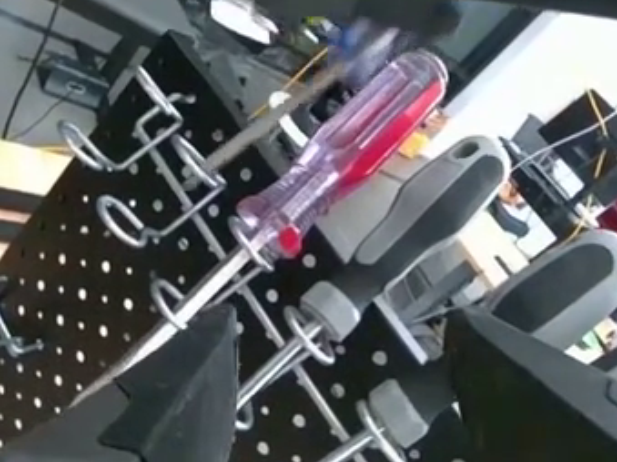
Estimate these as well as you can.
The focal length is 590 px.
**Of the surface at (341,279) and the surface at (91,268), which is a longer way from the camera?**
The surface at (91,268)

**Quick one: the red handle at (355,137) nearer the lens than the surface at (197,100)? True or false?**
True

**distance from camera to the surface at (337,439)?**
220 mm

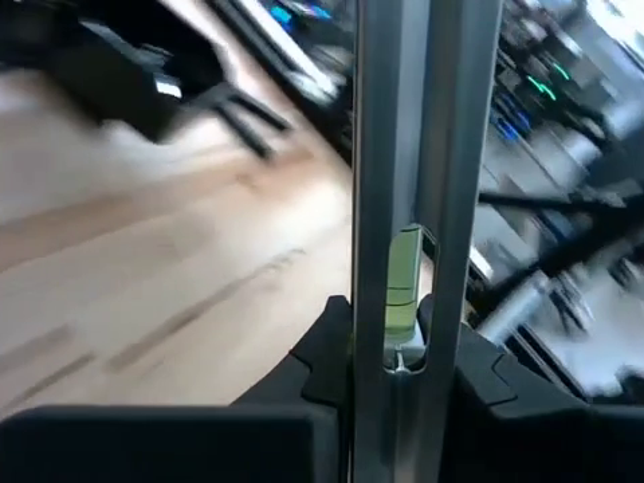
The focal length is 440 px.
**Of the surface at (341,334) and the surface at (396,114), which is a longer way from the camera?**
The surface at (341,334)

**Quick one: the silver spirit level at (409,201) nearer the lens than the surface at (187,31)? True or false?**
True

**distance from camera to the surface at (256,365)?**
332 mm

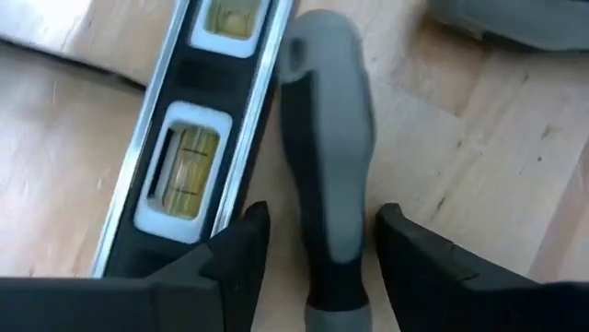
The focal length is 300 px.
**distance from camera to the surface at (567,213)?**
95 mm

